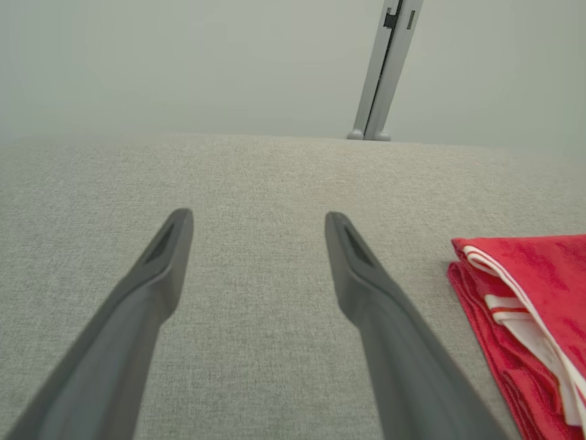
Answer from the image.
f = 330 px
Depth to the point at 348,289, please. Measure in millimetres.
88mm.
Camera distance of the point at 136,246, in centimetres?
23cm.
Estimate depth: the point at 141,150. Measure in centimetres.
36cm.
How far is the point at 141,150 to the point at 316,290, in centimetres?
26cm.
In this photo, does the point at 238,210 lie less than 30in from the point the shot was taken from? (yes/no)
Yes.
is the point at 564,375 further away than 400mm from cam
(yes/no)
No.
